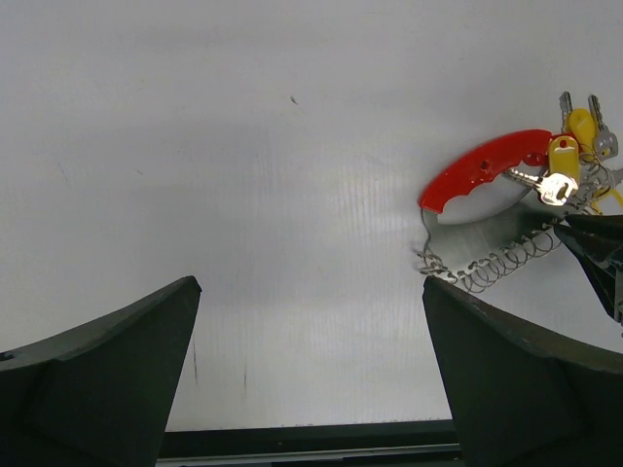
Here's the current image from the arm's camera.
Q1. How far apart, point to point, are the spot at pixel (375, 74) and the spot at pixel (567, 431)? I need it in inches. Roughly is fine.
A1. about 11 in

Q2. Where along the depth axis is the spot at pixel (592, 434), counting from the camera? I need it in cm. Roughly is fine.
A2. about 6 cm

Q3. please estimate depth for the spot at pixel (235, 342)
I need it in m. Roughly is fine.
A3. about 0.31 m

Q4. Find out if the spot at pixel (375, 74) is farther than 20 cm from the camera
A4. yes

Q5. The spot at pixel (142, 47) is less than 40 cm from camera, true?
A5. yes

